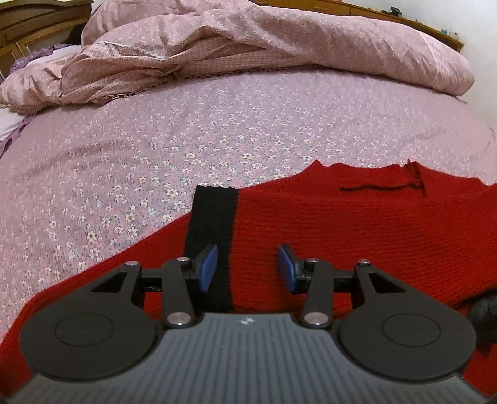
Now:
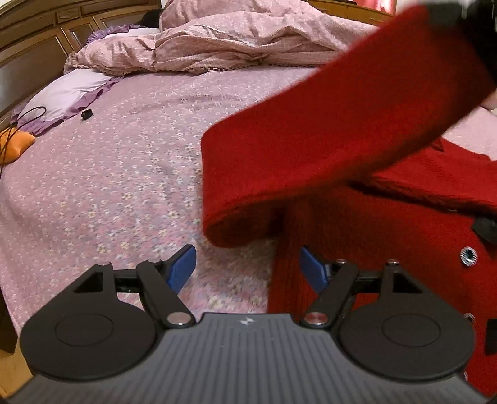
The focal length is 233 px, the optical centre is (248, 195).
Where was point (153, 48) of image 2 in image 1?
[60, 77]
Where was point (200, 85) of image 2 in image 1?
[98, 123]
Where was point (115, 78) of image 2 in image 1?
[27, 117]
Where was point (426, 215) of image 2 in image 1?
hidden
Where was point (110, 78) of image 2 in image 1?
[23, 118]
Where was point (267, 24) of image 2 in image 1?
[182, 27]
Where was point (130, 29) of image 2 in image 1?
[55, 50]
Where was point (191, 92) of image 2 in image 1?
[82, 140]
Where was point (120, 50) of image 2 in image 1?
[29, 85]
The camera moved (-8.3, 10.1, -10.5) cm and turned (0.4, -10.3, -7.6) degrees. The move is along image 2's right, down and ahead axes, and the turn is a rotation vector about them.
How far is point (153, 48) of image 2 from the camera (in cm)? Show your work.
Match in image 1: (60, 77)
Lens distortion: too large to triangulate
Depth by eye: about 64.5 cm
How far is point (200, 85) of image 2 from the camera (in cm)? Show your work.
Match in image 1: (98, 123)
Lens distortion: too large to triangulate
Depth by eye: about 51.1 cm
